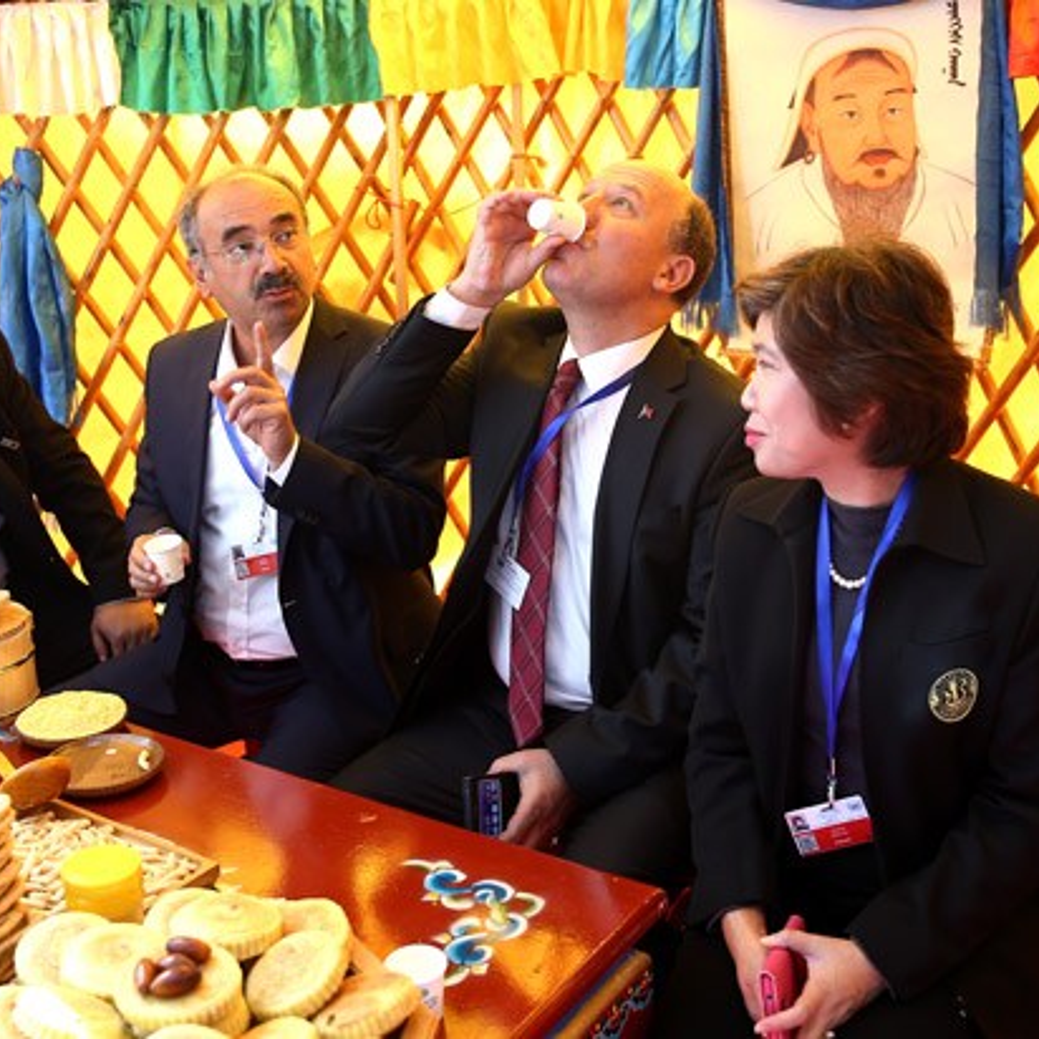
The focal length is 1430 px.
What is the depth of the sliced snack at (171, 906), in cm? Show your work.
Edges: (143, 923), (216, 890)
Physical span ≈ 6.2 cm
Apparent span = sqrt((216 - 143)^2 + (923 - 890)^2) = 80 px
Distance = focal length * physical span / apparent span = 1430 * 6.2 / 80 = 110.8 cm
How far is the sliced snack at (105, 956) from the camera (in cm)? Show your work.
Edges: (71, 987), (137, 924)
Physical span ≈ 6.5 cm
Apparent span = sqrt((137 - 71)^2 + (987 - 924)^2) = 91 px
Distance = focal length * physical span / apparent span = 1430 * 6.5 / 91 = 102.1 cm
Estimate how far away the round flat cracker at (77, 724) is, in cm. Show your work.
Edges: (15, 733), (124, 700)
Physical span ≈ 13.3 cm
Apparent span = sqrt((124 - 15)^2 + (733 - 700)^2) = 114 px
Distance = focal length * physical span / apparent span = 1430 * 13.3 / 114 = 166.8 cm
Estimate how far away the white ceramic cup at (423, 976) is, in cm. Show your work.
Edges: (386, 956), (443, 1009)
Physical span ≈ 6.3 cm
Apparent span = sqrt((443 - 386)^2 + (1009 - 956)^2) = 78 px
Distance = focal length * physical span / apparent span = 1430 * 6.3 / 78 = 115.5 cm
